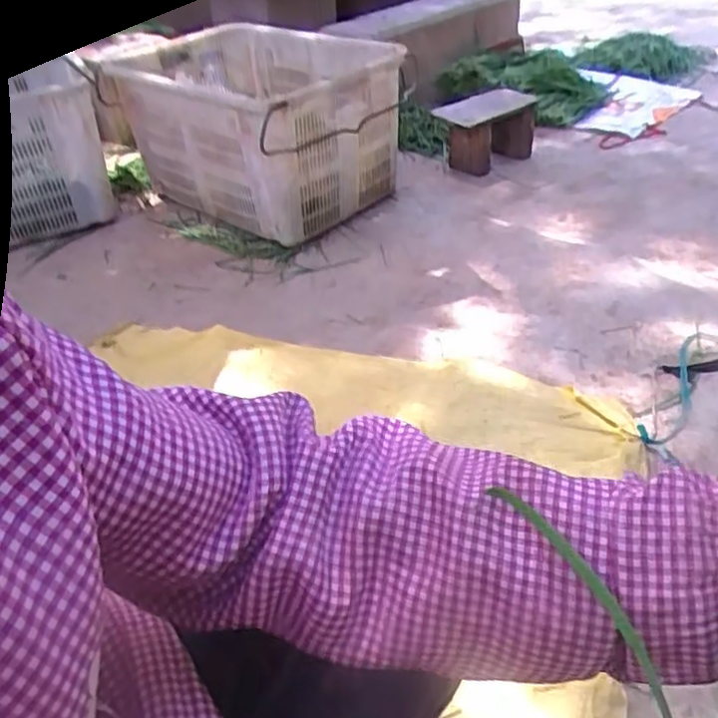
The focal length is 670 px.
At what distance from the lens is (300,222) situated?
1457 mm

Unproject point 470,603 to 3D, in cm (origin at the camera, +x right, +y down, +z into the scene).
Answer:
(5.4, 11.9, 32.7)

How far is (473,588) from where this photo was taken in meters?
0.324

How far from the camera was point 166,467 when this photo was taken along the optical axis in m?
0.289

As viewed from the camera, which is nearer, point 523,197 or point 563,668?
point 563,668

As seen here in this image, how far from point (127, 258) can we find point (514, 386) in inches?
35.96

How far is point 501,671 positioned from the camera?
0.345 m

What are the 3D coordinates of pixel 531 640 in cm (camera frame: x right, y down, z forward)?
(8.3, 13.6, 32.4)

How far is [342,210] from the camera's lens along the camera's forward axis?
152.0cm

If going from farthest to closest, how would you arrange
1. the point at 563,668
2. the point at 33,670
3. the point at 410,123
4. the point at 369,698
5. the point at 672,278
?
the point at 410,123
the point at 672,278
the point at 369,698
the point at 563,668
the point at 33,670

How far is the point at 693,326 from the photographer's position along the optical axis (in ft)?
4.288

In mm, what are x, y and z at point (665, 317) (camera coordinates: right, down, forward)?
(611, -82, 1342)

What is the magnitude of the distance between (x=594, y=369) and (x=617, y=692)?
2.016ft

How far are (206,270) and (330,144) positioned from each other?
0.380 m

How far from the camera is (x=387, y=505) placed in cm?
34.0

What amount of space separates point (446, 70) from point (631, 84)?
1067mm

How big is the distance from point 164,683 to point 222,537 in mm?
126

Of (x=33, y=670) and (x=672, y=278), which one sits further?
(x=672, y=278)

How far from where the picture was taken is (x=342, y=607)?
33.2 cm

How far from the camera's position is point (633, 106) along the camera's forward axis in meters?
2.487

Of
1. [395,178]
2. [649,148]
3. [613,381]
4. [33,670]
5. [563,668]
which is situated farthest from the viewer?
[649,148]

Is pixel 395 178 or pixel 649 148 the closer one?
pixel 395 178

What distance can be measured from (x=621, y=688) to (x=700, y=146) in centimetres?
196.1
